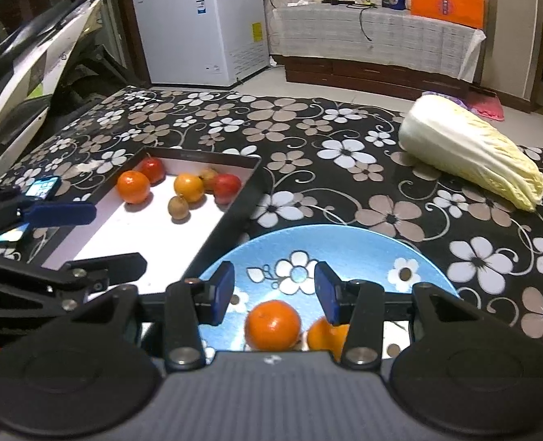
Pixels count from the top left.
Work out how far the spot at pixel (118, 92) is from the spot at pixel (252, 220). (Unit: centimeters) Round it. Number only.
67
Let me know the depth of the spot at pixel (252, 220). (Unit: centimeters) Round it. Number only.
31
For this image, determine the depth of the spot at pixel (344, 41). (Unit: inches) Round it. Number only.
57
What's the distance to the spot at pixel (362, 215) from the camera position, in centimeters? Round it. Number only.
30
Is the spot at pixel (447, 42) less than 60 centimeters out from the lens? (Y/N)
N
